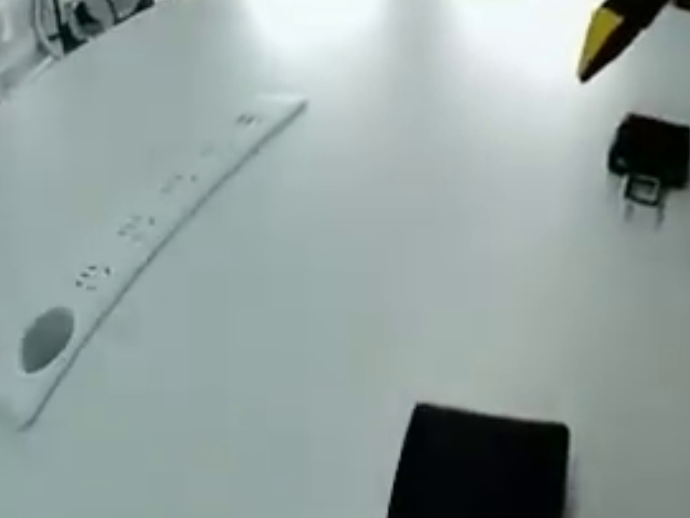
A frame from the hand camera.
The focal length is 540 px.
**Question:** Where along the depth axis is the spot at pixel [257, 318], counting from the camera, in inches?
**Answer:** It's roughly 9.6 inches from the lens.

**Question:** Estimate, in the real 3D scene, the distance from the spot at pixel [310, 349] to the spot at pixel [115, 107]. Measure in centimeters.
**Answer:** They're about 39.9 centimeters apart.

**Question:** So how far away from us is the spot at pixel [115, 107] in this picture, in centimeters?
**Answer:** The camera is 49.4 centimeters from the spot at pixel [115, 107].

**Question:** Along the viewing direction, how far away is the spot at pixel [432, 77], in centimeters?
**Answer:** Roughly 40.9 centimeters.

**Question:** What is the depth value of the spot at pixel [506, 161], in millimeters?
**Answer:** The camera is 304 millimeters from the spot at pixel [506, 161].

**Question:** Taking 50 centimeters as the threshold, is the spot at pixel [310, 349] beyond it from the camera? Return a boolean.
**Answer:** False

